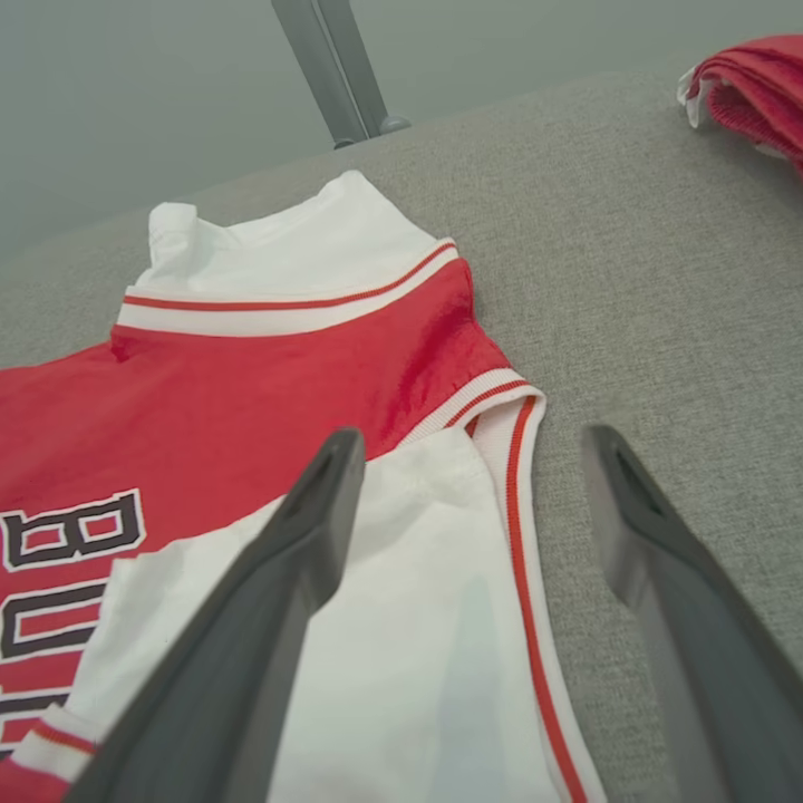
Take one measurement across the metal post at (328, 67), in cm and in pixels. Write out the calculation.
Physical size ~ 6.9 cm
Edge pixels: (305, 78), (366, 51)
Size in pixels = sqrt((366 - 305)**2 + (78 - 51)**2) = 67 px
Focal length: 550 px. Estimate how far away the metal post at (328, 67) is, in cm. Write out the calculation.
Distance = focal length * physical size / size in pixels = 550 * 6.9 / 67 = 56.6 cm
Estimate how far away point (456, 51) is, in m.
0.551
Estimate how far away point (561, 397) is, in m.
0.185
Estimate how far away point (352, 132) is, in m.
0.605
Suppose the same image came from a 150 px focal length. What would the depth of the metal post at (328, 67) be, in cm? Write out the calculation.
Distance = focal length * physical size / size in pixels = 150 * 6.9 / 67 = 15.4 cm
